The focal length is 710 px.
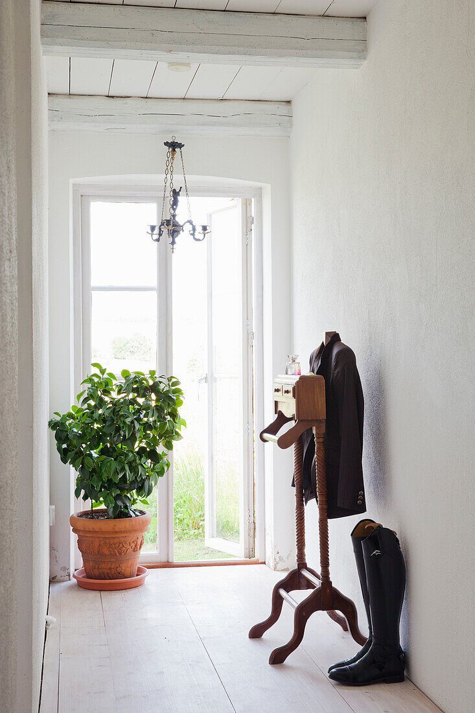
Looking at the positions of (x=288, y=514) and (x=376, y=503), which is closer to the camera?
(x=376, y=503)

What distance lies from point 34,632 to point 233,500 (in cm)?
258

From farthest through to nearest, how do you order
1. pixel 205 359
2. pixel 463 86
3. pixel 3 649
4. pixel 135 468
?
pixel 205 359 → pixel 135 468 → pixel 463 86 → pixel 3 649

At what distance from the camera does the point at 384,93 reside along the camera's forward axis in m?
2.94

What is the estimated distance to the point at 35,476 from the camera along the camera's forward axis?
255 cm

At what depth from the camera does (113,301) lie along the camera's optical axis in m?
4.67

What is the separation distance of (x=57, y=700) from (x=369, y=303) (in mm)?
2029

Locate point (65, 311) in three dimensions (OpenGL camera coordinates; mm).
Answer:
(-1044, 274, -4305)

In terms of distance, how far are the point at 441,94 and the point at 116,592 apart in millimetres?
3074

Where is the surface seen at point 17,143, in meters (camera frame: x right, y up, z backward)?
(-0.70, 0.68, -2.25)

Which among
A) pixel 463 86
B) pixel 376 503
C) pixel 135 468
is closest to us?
pixel 463 86

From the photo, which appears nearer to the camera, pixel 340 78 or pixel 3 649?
pixel 3 649

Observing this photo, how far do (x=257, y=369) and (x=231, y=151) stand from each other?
143 centimetres

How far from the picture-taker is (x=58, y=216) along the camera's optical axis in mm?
4320

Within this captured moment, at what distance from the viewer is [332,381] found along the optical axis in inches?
121

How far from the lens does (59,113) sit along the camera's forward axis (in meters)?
4.14

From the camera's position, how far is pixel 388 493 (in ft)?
9.71

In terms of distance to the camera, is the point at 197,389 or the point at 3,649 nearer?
the point at 3,649

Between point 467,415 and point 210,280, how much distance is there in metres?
2.77

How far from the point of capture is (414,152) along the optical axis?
2664 millimetres

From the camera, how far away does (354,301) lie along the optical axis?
3312 millimetres

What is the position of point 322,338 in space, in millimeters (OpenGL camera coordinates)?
(457, 99, -3811)

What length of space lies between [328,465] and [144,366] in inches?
77.3
